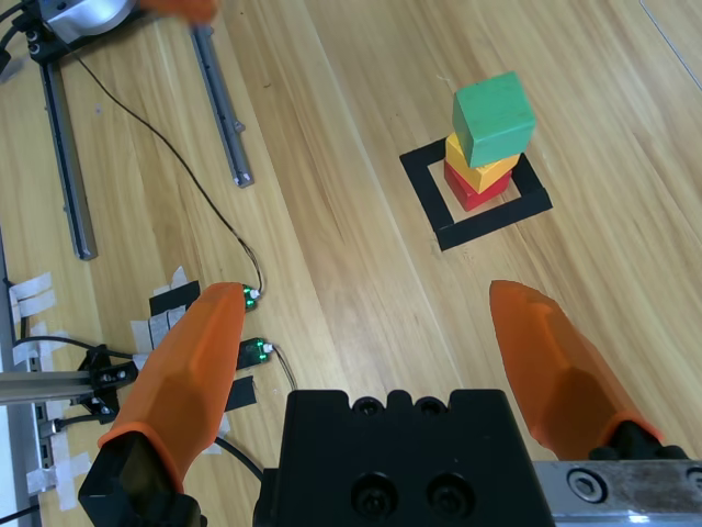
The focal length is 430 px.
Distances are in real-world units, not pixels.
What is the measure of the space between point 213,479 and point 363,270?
0.230 meters

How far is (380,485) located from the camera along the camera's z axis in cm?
7.0

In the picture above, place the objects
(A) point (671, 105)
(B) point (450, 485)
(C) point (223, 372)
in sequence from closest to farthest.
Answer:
(B) point (450, 485) < (C) point (223, 372) < (A) point (671, 105)

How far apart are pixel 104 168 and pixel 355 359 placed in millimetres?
353

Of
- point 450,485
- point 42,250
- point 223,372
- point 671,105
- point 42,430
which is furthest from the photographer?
point 42,250

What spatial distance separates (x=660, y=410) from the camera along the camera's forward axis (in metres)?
0.322

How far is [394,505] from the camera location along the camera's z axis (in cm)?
6.6

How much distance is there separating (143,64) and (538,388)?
553mm

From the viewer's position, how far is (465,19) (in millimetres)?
425

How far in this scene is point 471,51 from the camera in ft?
1.366

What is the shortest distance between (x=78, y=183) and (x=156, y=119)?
0.364ft

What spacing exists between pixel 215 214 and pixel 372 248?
16.6 centimetres

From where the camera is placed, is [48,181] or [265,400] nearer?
[265,400]

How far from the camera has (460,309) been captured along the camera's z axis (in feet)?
1.208

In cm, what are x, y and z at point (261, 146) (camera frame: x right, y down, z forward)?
(-9.2, -13.0, 44.2)

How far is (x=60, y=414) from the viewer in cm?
42.4

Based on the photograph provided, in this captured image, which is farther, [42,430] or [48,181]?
[48,181]

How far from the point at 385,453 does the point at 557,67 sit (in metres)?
0.433

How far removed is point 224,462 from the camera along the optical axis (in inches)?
15.02

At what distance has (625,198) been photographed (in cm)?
35.9

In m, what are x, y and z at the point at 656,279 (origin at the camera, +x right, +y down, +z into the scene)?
(0.245, 0.005, 0.341)

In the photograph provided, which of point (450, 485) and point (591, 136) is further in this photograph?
point (591, 136)

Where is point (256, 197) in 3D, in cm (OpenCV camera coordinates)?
(-9.5, -7.6, 43.1)
